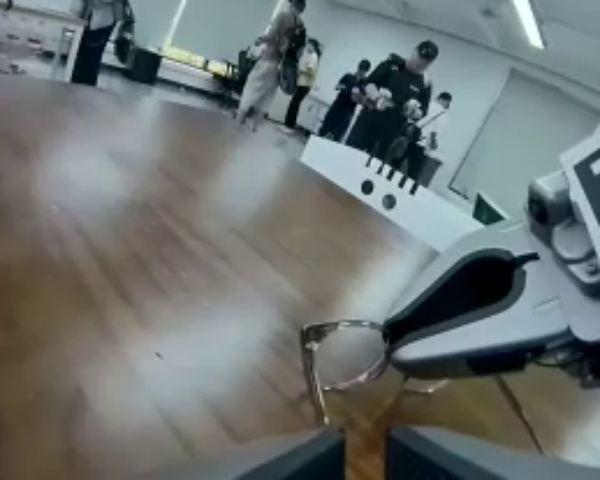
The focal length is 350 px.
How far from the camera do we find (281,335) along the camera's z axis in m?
0.238

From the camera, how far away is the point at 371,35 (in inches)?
189.99

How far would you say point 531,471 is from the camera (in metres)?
0.062

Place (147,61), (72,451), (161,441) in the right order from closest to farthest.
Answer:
(72,451)
(161,441)
(147,61)

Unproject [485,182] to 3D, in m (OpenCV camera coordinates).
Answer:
(2.410, -0.783, 4.162)

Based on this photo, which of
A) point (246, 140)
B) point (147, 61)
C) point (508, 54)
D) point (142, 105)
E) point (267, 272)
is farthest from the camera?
point (147, 61)

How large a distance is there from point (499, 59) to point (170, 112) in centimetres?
493.1

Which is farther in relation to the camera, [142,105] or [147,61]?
[147,61]

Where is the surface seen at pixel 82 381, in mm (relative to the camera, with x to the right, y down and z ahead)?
(-105, 66, 150)

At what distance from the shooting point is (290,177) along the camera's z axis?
1.993 ft

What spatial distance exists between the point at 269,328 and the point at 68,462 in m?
0.147

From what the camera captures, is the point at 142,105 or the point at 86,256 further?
the point at 142,105

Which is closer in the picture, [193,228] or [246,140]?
[193,228]

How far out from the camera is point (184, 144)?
0.528m

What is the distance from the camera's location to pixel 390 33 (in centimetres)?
467.1

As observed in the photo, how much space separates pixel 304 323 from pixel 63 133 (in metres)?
0.373

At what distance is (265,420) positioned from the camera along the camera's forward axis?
0.171 metres

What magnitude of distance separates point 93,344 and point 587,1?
13.210ft

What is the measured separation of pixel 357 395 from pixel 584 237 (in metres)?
0.162

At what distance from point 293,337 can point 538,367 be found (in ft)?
0.998

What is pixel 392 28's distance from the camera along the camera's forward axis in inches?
182.97

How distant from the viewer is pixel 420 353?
7.17 inches

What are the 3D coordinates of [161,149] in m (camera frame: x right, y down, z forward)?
(-0.193, -0.124, 0.471)
